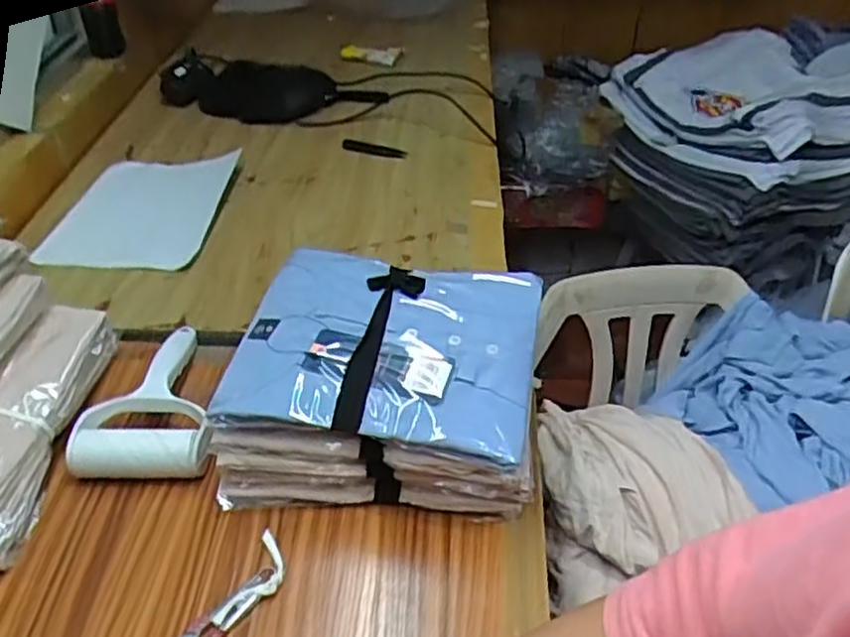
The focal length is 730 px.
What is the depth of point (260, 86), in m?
1.159
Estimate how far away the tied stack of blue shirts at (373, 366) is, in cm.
65.2
